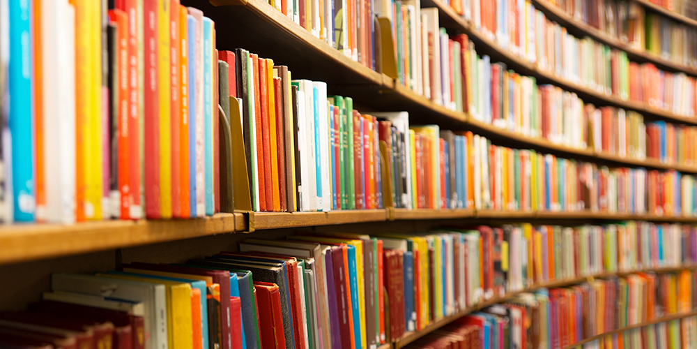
> Where along the depth axis is pixel 353,267, counting from the camera? Use cm. Tell me briefly.
124.6 cm, roughly.
> Taking depth into account, what's the distance between the brown book at 287,137 and the orange book at 185,114? Use cm. Tell me briefly.
~26.6 cm
> depth of pixel 44,111
Use cm. Tell me briefly.
Approximately 67.0 cm.
> camera to the orange book at 185,114 distance pls
Use cm. Tell me briefly.
It's 82.0 cm away.
> How far does the blue book at 192,115 lie from the point of view of this shot? Use cm. Tell me briefly.
I'd say 83.3 cm.
> Check if the yellow book at 272,134 is closer to camera than the red book at 123,109.
no
